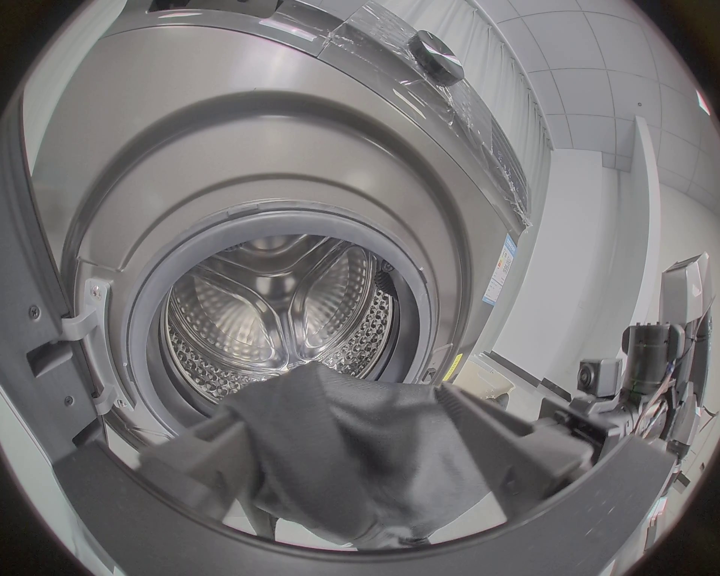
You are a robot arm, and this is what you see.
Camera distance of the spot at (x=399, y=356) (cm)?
27.2 cm
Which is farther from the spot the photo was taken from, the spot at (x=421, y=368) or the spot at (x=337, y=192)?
the spot at (x=421, y=368)
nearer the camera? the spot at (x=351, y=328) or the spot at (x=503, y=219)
the spot at (x=503, y=219)
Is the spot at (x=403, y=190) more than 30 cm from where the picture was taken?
no
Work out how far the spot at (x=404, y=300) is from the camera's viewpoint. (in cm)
22.8 cm
